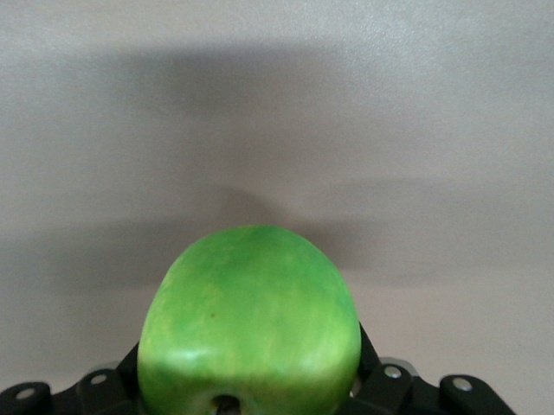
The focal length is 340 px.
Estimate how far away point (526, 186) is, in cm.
19.1
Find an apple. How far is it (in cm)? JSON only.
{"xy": [251, 330], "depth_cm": 9.7}
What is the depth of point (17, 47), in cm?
17.3
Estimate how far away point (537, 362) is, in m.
0.247
